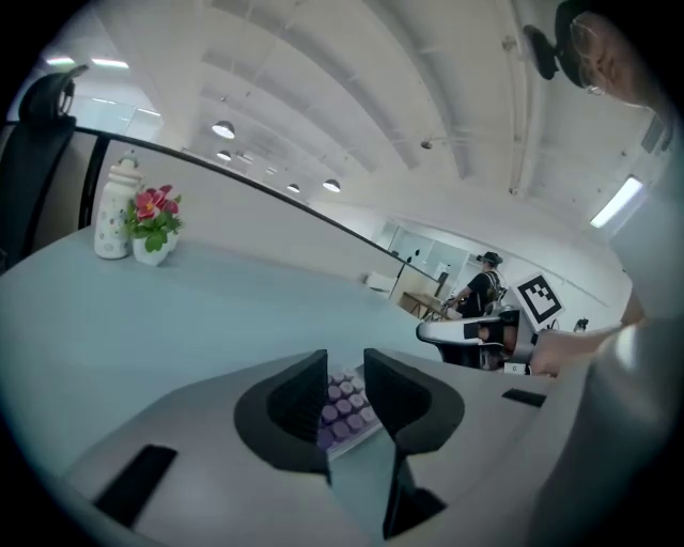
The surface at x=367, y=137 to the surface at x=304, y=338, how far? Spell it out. Four hundred sixty centimetres
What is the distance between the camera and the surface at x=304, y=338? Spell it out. Twenty-nine centimetres
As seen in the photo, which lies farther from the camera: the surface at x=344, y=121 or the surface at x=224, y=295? The surface at x=344, y=121
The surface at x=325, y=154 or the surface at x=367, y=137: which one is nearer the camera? The surface at x=367, y=137
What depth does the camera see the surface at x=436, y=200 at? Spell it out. Three hundred thirty-eight centimetres
